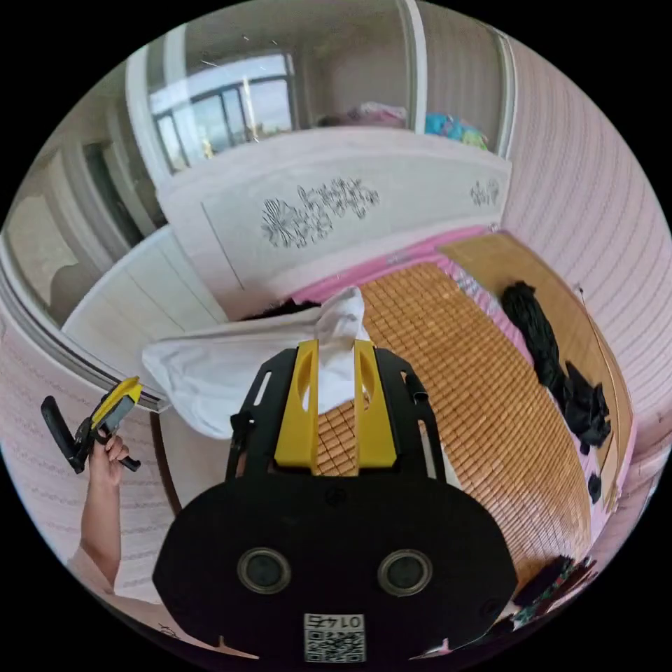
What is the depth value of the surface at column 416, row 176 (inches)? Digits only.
23.9
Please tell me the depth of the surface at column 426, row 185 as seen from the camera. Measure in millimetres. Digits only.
655
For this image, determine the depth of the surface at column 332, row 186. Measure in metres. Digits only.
0.529
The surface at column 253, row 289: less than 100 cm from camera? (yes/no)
Yes
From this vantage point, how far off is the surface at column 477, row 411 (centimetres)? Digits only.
48.9
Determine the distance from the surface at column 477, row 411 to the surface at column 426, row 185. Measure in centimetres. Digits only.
93.1
